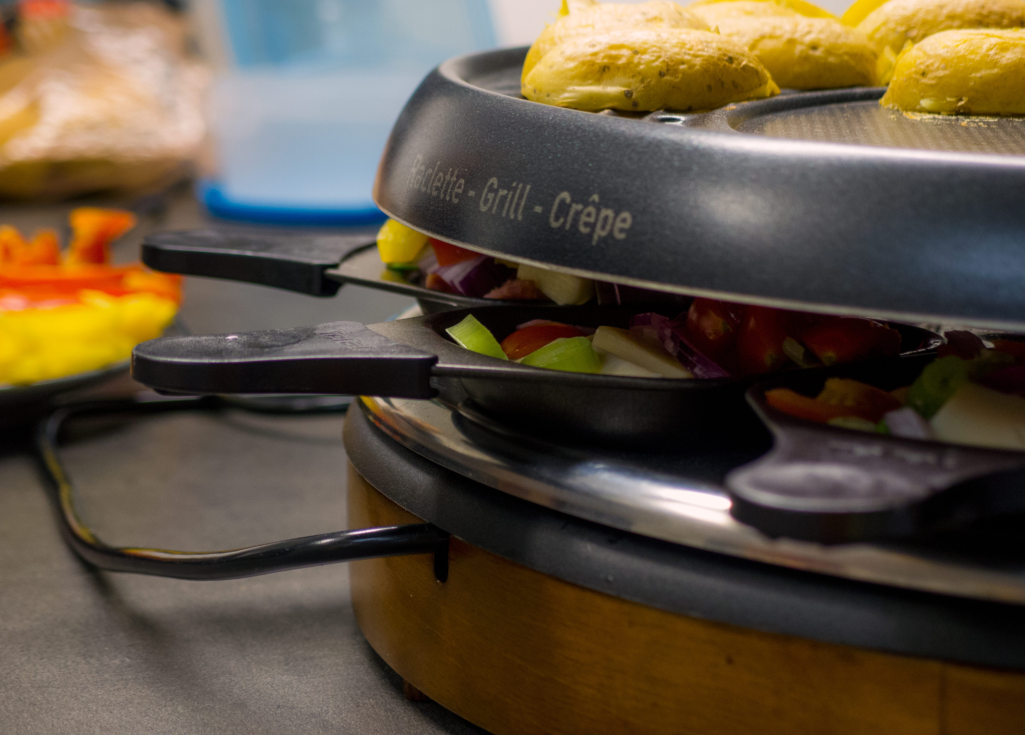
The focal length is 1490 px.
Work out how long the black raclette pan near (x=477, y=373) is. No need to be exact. 16 centimeters
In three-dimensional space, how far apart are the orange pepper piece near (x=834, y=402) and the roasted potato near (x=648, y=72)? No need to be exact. 9 centimeters
